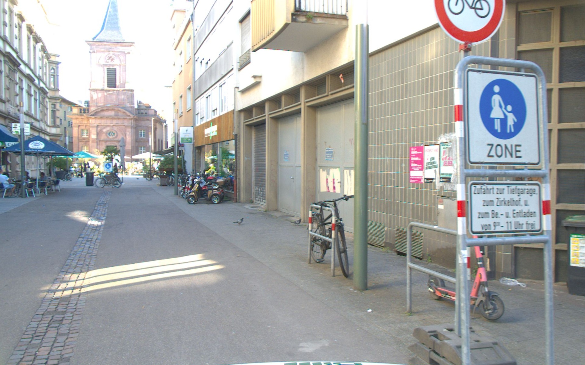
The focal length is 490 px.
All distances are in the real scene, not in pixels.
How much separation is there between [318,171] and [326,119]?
1.42m

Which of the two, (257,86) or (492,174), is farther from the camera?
(257,86)

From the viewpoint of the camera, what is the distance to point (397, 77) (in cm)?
897

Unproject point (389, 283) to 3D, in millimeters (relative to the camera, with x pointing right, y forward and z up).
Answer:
(1249, 6653, -1339)

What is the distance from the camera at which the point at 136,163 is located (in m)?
74.9

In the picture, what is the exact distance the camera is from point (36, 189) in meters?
27.4

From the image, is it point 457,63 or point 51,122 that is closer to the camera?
point 457,63

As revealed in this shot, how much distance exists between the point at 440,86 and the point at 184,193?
17949 mm

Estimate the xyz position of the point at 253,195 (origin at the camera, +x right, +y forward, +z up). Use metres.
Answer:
(-1.80, 20.44, -0.64)

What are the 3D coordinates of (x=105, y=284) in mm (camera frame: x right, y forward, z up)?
(-2628, 6737, -1373)

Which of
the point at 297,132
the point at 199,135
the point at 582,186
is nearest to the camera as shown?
the point at 582,186

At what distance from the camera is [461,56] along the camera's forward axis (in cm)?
731

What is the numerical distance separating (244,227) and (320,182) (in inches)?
94.7

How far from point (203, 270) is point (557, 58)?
5739 millimetres

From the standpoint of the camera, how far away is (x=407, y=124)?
863cm

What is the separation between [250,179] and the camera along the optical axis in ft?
66.9

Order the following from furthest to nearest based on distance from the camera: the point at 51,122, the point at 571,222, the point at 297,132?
the point at 51,122, the point at 297,132, the point at 571,222

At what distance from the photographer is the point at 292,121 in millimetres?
15884

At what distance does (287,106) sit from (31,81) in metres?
33.6

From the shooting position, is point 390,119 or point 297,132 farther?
point 297,132

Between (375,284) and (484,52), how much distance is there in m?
3.40

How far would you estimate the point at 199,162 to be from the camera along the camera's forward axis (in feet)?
105

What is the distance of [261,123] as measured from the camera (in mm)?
19315
